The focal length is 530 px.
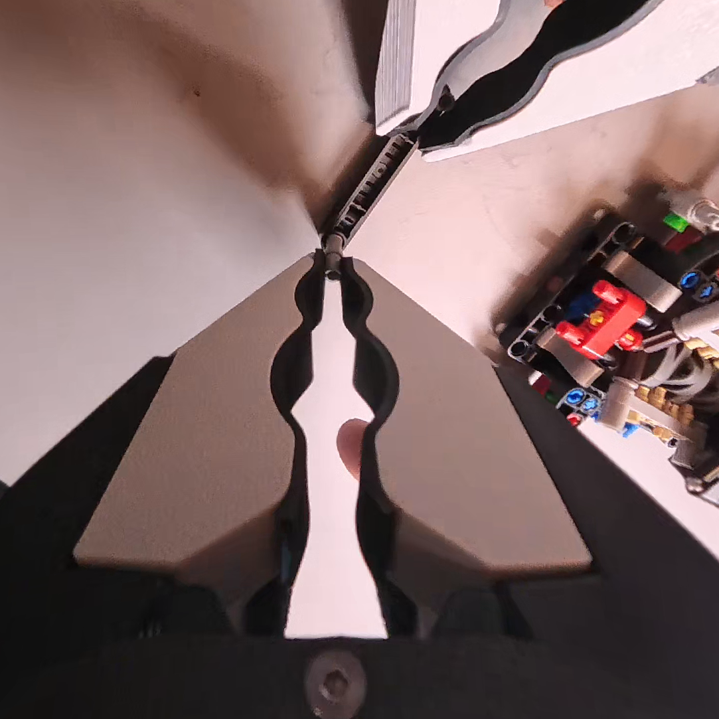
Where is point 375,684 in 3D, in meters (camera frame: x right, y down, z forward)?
(0.001, 0.030, 0.053)

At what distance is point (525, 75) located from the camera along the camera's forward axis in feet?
0.362

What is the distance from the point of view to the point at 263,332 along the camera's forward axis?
10.2cm

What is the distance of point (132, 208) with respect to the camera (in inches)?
5.80

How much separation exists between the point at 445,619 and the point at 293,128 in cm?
12.5

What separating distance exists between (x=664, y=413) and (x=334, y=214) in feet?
0.401

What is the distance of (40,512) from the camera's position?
0.229 feet

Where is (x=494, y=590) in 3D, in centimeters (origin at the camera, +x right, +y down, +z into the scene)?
(1.5, 2.6, 6.5)

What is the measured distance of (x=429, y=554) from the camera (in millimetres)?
71

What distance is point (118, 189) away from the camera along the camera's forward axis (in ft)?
0.472

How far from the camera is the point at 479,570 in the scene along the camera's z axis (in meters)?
0.067

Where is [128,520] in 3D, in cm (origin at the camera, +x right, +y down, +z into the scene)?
(-3.0, 2.0, 6.9)

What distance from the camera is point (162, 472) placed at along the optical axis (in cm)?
7.5

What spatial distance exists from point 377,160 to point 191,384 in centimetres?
8.9

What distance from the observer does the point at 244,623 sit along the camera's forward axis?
0.819 feet
